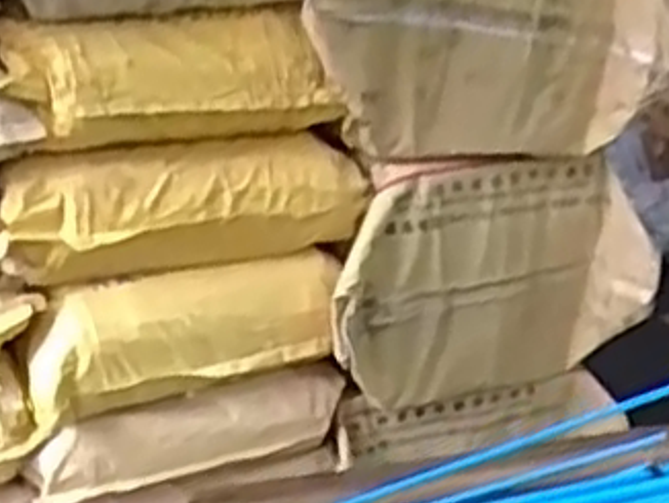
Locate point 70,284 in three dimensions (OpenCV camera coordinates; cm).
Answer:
(-29.3, 3.5, 136.2)

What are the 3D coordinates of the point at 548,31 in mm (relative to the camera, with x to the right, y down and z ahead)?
(226, -233, 1401)

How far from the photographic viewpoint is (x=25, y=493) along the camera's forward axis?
1386mm

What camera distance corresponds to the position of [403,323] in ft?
4.86

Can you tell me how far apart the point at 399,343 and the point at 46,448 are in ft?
1.41

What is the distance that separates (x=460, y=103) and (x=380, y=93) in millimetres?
92

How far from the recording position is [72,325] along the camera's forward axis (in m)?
1.37

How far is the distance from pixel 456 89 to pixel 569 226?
25.9 cm

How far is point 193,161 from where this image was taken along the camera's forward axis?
4.467 feet

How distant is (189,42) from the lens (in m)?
1.33

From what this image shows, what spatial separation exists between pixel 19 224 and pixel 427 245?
471 millimetres

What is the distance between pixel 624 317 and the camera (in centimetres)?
156.6

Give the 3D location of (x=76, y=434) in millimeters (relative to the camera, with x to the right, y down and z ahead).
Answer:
(-292, 207, 1382)

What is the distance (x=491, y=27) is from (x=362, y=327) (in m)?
0.36

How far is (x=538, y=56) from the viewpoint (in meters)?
1.40

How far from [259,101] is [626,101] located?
413 mm

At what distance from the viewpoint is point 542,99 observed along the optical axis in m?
1.43

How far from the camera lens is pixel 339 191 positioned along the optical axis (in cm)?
142.1
